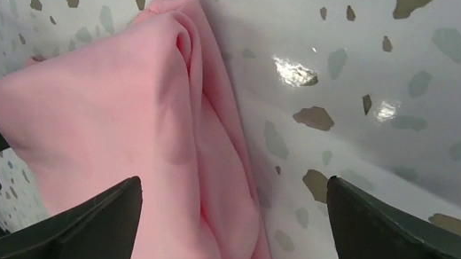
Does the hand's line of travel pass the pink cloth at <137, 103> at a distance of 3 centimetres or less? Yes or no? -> no
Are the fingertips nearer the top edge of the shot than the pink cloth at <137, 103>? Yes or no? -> No.
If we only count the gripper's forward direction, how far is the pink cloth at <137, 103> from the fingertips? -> Roughly 2.2 inches ahead of the tips.
